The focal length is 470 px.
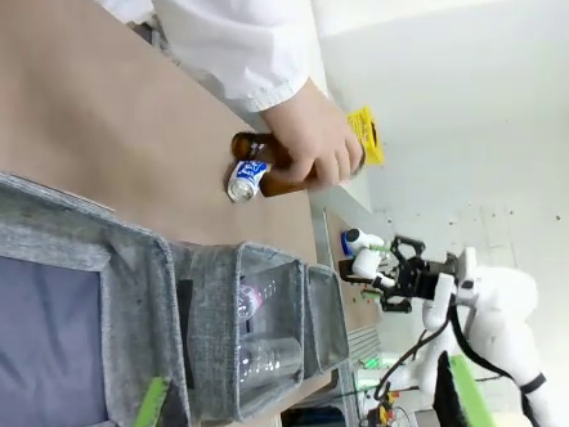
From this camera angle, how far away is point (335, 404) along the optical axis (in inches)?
78.14

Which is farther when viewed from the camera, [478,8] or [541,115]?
[541,115]

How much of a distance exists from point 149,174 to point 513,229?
10.745 ft

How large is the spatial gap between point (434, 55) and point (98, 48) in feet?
7.422

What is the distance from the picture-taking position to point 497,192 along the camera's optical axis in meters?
3.342

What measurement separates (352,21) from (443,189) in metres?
1.808

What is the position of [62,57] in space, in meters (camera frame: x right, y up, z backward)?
(-0.248, 0.180, -0.467)

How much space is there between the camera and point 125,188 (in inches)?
21.38

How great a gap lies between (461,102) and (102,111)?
2.887 meters

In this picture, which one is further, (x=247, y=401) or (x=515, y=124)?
(x=515, y=124)

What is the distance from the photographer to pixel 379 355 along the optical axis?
274.7cm

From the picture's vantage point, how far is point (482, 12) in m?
2.016

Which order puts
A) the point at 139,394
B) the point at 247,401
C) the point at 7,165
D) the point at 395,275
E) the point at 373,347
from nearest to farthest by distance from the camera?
the point at 7,165 < the point at 139,394 < the point at 247,401 < the point at 395,275 < the point at 373,347

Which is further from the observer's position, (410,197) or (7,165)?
(410,197)

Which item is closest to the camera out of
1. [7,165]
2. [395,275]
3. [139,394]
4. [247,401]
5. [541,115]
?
[7,165]

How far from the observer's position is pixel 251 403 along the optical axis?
0.601 meters

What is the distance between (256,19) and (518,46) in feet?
8.094

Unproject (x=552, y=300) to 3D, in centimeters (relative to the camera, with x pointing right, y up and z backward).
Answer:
(200.5, -61.2, -304.4)

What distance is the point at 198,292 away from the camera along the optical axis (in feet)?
1.713

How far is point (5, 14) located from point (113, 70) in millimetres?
185

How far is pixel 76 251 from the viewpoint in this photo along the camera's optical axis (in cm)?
43.3

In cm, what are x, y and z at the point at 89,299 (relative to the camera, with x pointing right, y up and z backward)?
(-19.8, -8.4, -43.8)

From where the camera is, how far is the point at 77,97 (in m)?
0.483
